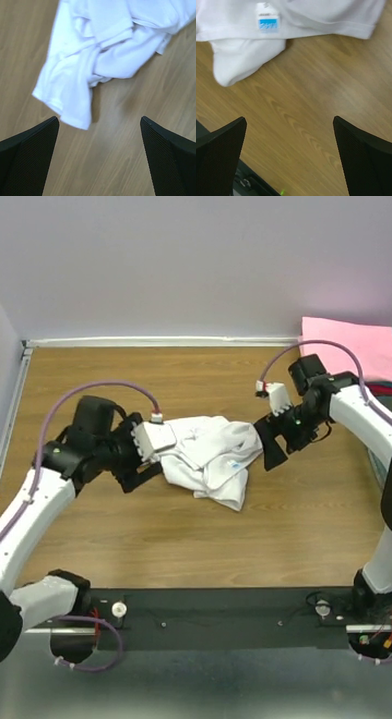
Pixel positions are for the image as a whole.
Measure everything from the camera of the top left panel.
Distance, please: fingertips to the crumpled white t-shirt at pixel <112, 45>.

~17.9 centimetres.

